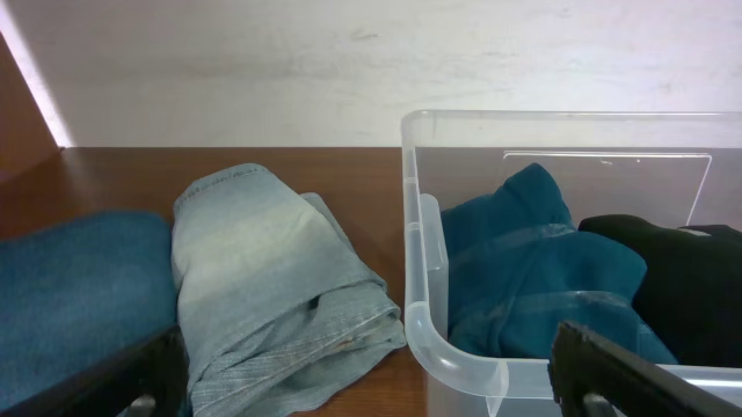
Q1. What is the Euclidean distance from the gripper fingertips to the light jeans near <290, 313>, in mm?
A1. The fingertips are 178 millimetres from the light jeans near <290, 313>.

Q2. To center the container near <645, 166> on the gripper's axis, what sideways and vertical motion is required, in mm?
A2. To line the gripper up with the container near <645, 166> in its own frame, it should move 261 millimetres to the right and 48 millimetres down.

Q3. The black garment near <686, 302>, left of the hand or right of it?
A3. For the black garment near <686, 302>, it's right.

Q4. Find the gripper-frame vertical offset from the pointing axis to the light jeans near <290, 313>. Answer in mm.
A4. For the arm to point straight at the light jeans near <290, 313>, its up/down shift in the gripper frame is 107 millimetres down.

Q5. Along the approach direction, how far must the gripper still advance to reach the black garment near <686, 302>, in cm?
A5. About 11.8 centimetres.

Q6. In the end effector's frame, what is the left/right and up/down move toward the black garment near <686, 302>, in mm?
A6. To center the black garment near <686, 302> on the tool axis, the gripper moves 202 millimetres to the right and 86 millimetres down.

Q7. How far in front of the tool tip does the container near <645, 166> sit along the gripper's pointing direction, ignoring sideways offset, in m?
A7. Approx. 0.269 metres.

